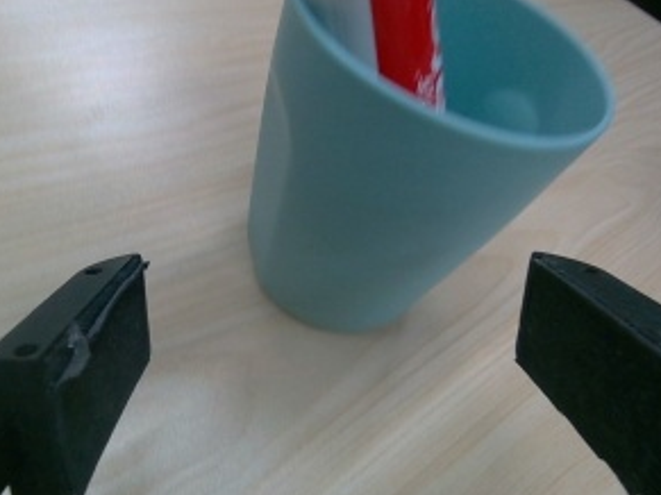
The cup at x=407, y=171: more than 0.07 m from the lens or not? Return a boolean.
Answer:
true
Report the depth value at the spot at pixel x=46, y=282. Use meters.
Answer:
About 0.155 m.
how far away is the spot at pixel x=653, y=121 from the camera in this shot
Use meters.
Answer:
It's roughly 0.382 m from the lens.
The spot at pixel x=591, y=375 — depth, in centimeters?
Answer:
8.0 cm from the camera.
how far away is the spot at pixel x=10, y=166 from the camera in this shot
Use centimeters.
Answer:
Roughly 17.6 cm.
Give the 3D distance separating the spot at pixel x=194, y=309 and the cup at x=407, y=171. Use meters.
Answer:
Just about 0.094 m.
